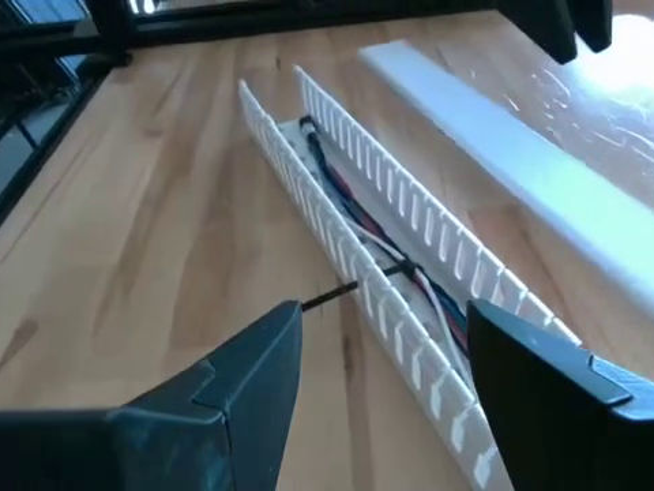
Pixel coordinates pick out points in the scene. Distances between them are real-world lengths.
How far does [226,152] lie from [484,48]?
291 mm

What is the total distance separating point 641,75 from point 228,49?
16.63 inches

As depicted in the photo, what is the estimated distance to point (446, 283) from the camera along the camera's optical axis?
23.7 centimetres

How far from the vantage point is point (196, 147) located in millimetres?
365

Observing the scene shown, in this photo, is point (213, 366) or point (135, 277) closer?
point (213, 366)

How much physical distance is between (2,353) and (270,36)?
43.4 cm

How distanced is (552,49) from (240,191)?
0.720 feet

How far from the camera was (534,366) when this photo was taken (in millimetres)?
73

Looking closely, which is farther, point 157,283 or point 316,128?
point 316,128

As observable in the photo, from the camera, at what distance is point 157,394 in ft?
0.205

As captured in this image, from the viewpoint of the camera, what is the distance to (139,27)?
52.8cm

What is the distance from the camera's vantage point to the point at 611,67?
0.393 meters

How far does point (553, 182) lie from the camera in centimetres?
28.8

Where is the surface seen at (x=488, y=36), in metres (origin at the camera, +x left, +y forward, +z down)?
(-0.176, 0.469, -0.227)

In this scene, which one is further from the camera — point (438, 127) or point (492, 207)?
point (438, 127)

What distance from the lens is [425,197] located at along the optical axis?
251 mm

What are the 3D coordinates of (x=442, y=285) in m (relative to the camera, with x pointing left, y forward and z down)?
(-0.062, 0.236, 0.022)

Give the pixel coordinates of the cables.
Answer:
(367,232)
